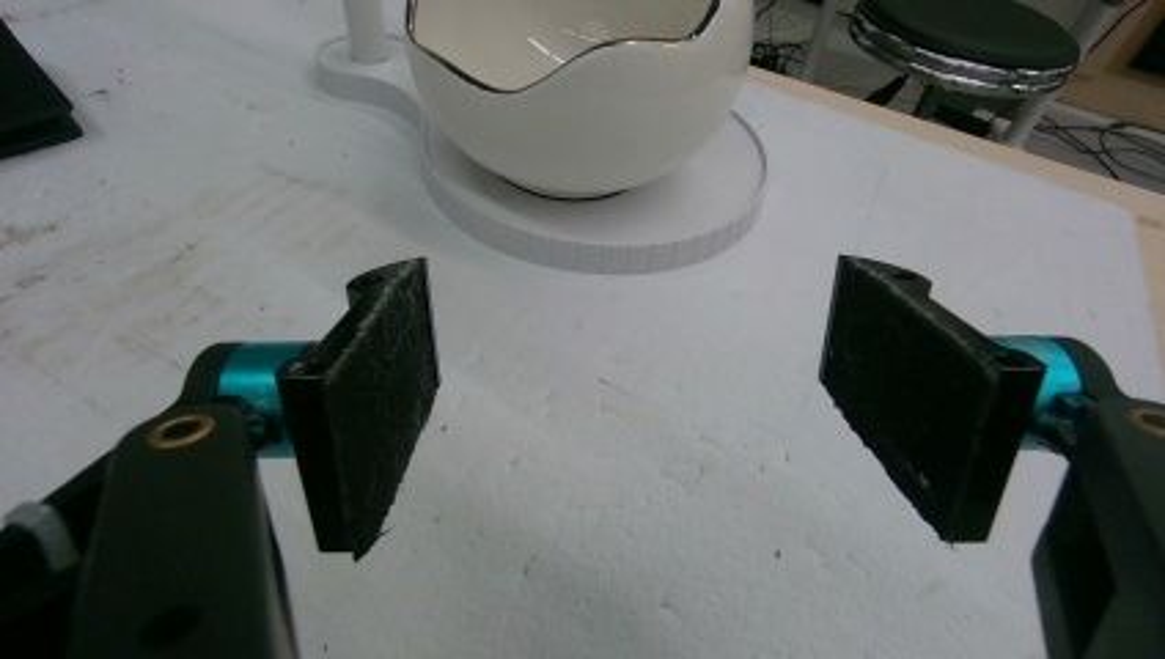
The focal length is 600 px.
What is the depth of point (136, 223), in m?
0.239
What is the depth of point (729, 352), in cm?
22.1
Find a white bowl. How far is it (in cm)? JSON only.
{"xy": [575, 89], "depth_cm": 18.8}
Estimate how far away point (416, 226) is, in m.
0.253
